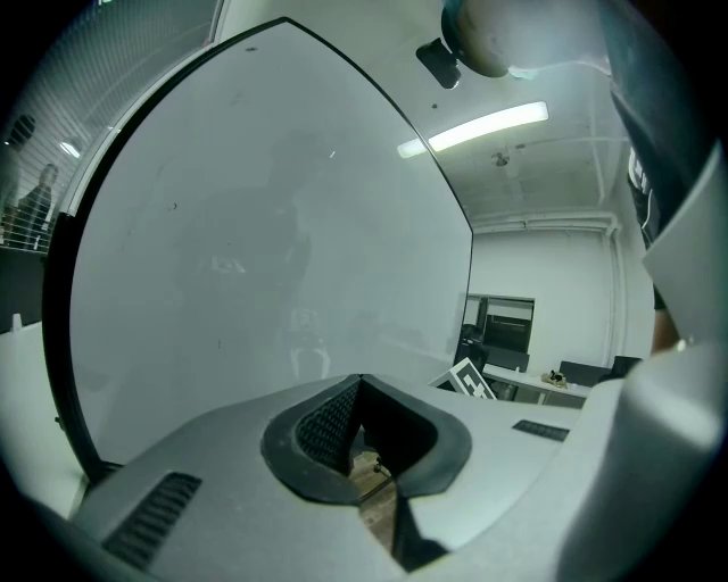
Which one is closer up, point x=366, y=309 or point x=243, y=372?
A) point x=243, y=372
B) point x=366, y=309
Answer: A)
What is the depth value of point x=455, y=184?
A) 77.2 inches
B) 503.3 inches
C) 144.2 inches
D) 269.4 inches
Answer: A)
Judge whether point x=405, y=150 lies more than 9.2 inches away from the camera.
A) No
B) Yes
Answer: B)
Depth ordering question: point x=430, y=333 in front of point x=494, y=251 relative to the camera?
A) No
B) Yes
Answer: B)
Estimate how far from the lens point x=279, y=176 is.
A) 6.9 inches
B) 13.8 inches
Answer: A)
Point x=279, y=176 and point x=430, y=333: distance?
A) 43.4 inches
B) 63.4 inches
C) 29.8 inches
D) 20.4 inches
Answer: D)
